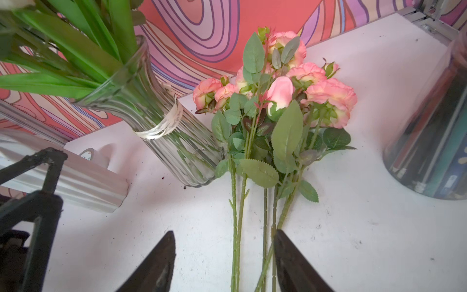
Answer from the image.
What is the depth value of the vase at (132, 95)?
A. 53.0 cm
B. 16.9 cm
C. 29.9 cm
B. 16.9 cm
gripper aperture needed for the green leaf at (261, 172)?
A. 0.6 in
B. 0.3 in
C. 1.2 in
C. 1.2 in
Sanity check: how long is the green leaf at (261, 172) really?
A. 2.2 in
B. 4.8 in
A. 2.2 in
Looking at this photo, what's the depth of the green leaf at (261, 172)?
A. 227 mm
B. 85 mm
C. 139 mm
A. 227 mm
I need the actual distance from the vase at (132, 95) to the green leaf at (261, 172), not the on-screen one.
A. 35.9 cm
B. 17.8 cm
B. 17.8 cm
